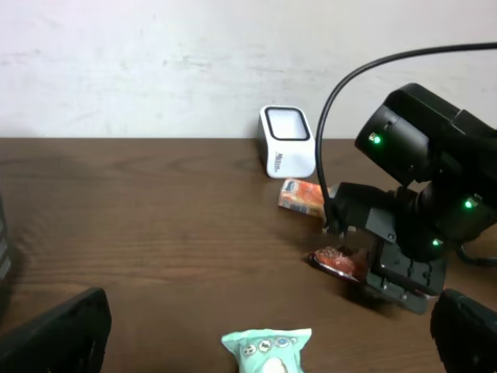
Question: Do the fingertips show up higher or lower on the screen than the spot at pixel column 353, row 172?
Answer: Lower.

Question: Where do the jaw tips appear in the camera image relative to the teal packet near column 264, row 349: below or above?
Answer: Above.

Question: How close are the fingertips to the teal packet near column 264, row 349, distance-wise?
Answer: Around 23.8 cm.

